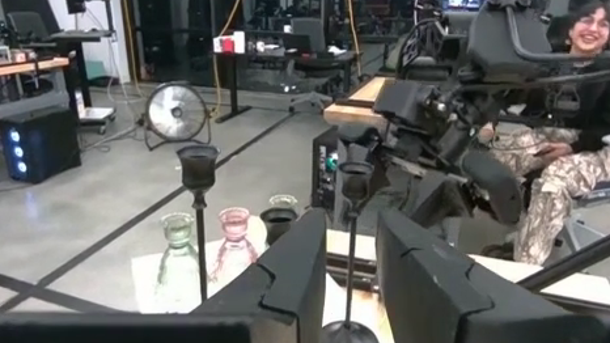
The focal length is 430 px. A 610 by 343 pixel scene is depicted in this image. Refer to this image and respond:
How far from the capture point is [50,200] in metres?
2.973

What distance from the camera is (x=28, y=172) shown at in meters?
3.188

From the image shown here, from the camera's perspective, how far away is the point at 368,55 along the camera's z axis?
451.8 cm

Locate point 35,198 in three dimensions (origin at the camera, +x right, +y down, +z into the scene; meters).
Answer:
(-1.875, 0.186, 2.991)

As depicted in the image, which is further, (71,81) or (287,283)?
(71,81)

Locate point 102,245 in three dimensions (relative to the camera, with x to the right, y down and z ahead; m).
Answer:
(-1.160, 0.423, 2.471)

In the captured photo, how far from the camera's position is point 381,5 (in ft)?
14.328

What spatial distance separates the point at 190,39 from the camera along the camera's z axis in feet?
16.463

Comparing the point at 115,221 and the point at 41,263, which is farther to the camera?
the point at 115,221

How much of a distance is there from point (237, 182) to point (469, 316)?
3247 millimetres

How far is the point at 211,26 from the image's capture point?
489.5 cm

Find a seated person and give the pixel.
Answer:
(574, 114)

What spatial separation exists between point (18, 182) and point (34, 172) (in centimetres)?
17.8

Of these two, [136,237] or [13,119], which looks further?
[13,119]

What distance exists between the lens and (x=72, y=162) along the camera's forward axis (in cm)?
346.9

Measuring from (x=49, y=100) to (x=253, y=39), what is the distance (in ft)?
6.744

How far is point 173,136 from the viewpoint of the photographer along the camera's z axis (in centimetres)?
374.6

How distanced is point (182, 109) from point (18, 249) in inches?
68.28
